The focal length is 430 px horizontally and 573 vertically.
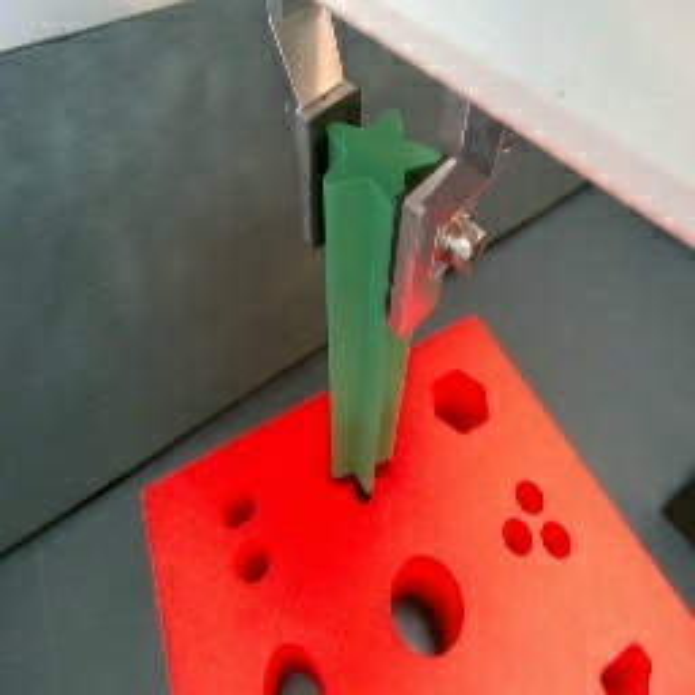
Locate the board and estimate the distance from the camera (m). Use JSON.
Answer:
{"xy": [517, 585], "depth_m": 0.210}

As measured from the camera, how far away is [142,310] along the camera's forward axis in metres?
0.29

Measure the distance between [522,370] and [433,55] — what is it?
0.29m

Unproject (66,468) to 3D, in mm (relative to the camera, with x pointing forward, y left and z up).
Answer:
(275, 178, -58)

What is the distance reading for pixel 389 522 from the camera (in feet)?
0.74

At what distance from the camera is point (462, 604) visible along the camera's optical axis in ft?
0.68

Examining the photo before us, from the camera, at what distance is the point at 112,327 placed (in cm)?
28.1

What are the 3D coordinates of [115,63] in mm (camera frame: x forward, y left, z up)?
(273, 145, 139)

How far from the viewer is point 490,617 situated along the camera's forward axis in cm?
20.2

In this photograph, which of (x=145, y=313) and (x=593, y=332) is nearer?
(x=145, y=313)

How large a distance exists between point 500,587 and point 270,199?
243 millimetres

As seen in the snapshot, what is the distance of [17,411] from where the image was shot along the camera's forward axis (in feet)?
0.86

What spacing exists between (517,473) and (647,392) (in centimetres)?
16.8

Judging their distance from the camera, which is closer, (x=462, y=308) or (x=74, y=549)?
(x=74, y=549)

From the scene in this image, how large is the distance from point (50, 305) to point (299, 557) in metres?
0.20

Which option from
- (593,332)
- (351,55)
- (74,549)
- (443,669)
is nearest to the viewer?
(443,669)

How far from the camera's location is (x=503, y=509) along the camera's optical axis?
0.23 m

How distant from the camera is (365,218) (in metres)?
0.12
